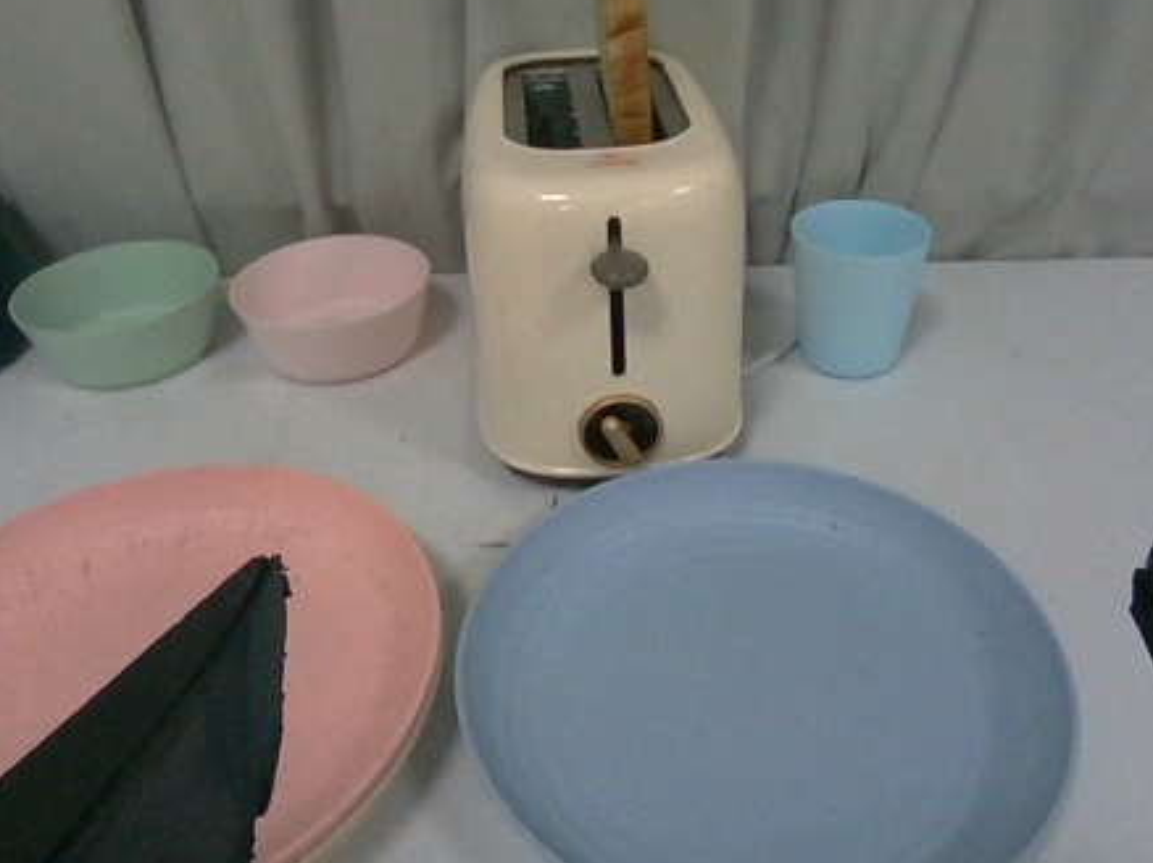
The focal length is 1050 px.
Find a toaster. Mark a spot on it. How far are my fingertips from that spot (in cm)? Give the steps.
Where the fingertips would meet: at (667, 563), depth ~ 10.0 cm
Toaster: at (604, 248), depth ~ 45.5 cm
Forward = object depth - fingertip depth = 45.5 - 10.0 = 35.5 cm
Right of the fingertips ~ 0.0 cm
Down from the fingertips ~ -5.7 cm
Straight-line distance = sqrt(forward**2 + right**2 + down**2) = sqrt(35.5**2 + 0.0**2 + (-5.7)**2) = 36.0 cm
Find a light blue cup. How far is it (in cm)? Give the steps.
Pixel: (862, 251)
Edges: (862, 201), (862, 377)
Apparent size = 377 - 201 = 176 px
True size ~ 10.3 cm
Distance from the camera = focal length * true size / apparent size = 1050 * 10.3 / 176 = 61.4 cm
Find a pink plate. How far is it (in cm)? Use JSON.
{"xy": [9, 632], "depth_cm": 42.9}
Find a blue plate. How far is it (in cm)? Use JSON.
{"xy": [762, 698], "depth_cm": 40.1}
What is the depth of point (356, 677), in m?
0.408
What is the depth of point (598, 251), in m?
0.455
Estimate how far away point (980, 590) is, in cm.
42.7
